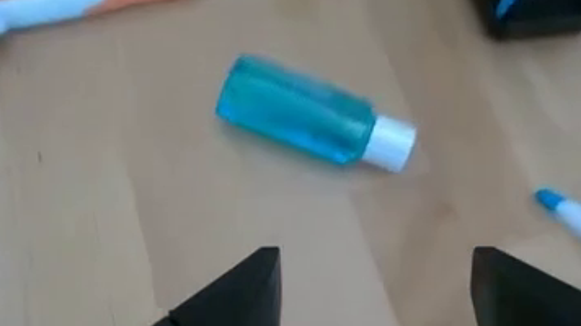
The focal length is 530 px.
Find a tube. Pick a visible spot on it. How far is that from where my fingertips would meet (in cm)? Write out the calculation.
Where the fingertips would meet: at (385, 269), depth ≈ 10.9 cm
Tube: at (312, 114), depth ≈ 24.0 cm
Ahead = object depth - fingertip depth = 24.0 - 10.9 = 13.1 cm
Right of the fingertips ≈ -2.0 cm
Down from the fingertips ≈ -4.8 cm
Straight-line distance = sqrt(ahead^2 + right^2 + down^2) = sqrt(13.1^2 + (-2.0)^2 + (-4.8)^2) = 14.1 cm
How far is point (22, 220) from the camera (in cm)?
21.2
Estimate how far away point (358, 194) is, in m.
0.25
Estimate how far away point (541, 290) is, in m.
0.08
